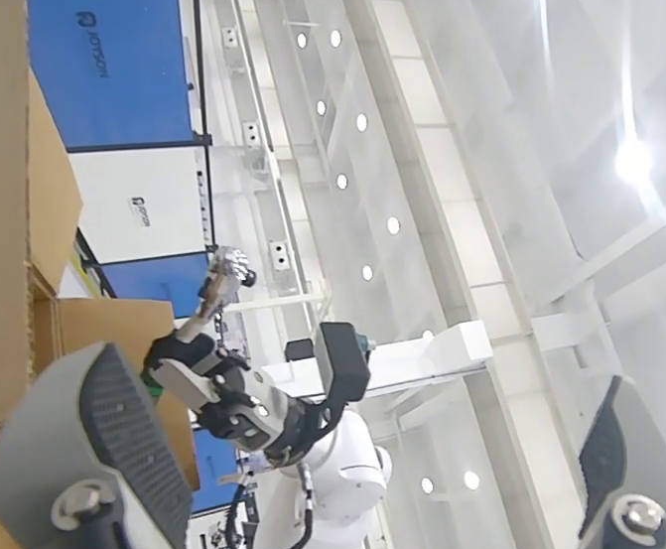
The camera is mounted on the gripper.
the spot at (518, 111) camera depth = 16.3ft
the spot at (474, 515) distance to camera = 16.9ft
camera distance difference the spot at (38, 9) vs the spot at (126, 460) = 7.5ft
